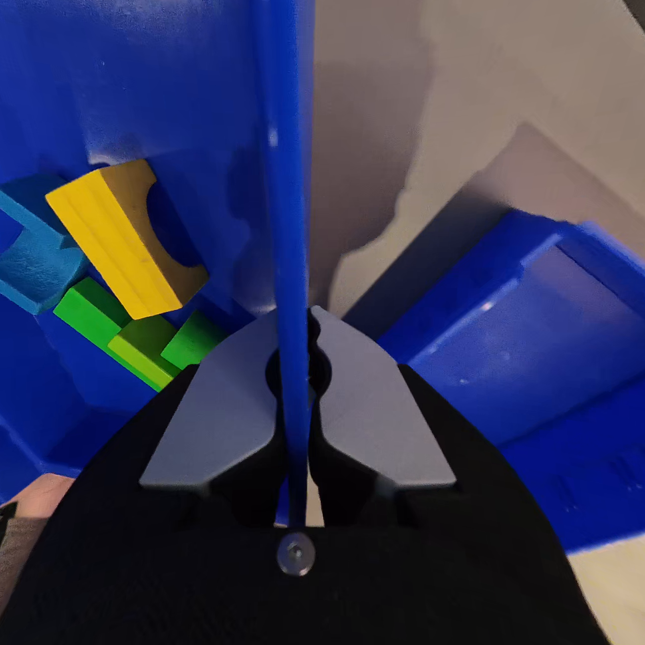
Input: What's the camera's distance to the point at (514, 225)?
(A) 24.6 inches
(B) 8.5 inches
(C) 14.4 inches
Output: (B) 8.5 inches
Input: The point at (606, 388) vs the point at (572, 88): how much deeper into the scene is the first?
(A) 2.5 inches
(B) 3.7 inches
Output: (B) 3.7 inches
Input: Next: the point at (558, 64) or the point at (30, 15), which is closer to the camera?
(A) the point at (30, 15)
(B) the point at (558, 64)
Output: (A) the point at (30, 15)
Input: The point at (208, 409) or the point at (610, 171), which one's closer?
(A) the point at (610, 171)
(B) the point at (208, 409)
Output: (B) the point at (208, 409)
